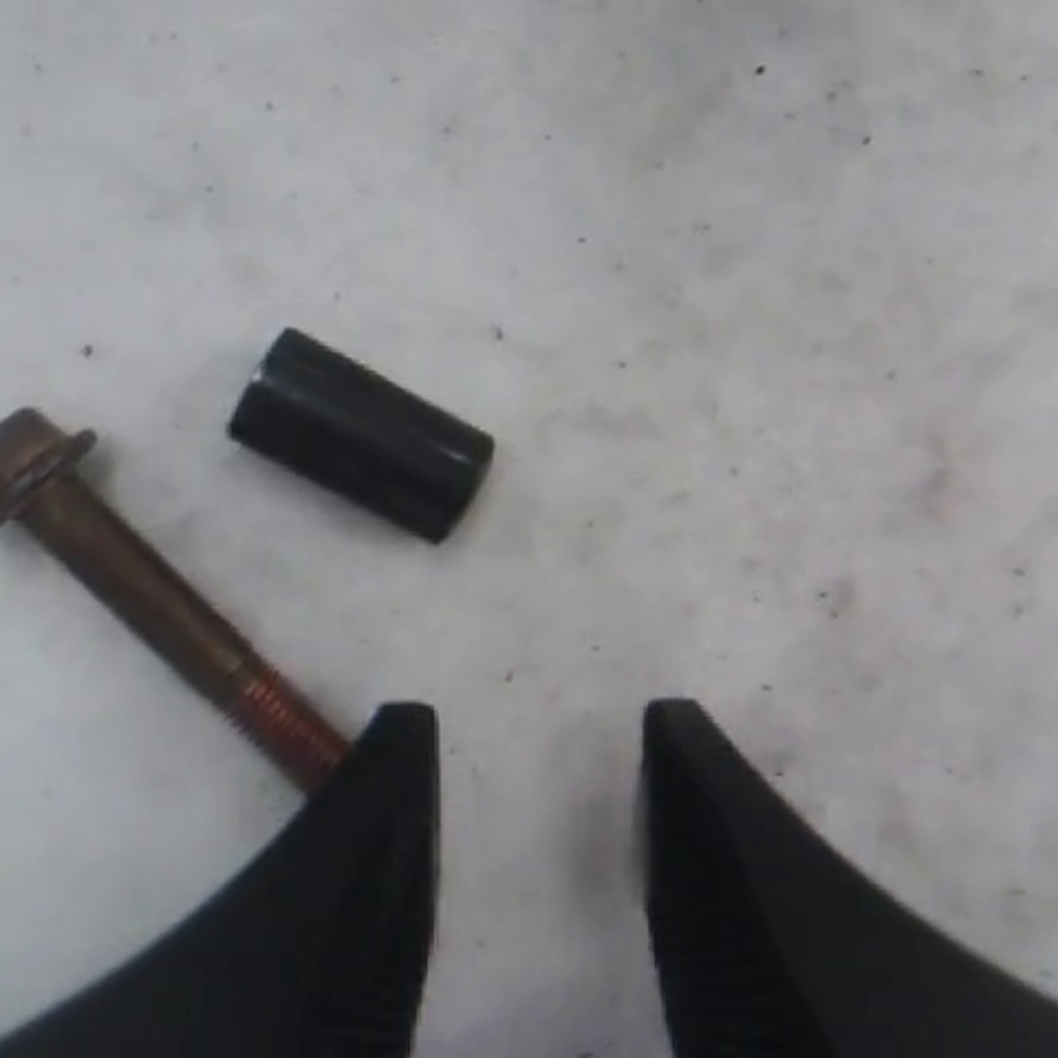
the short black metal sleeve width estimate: 1.7 centimetres
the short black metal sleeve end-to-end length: 3.3 centimetres
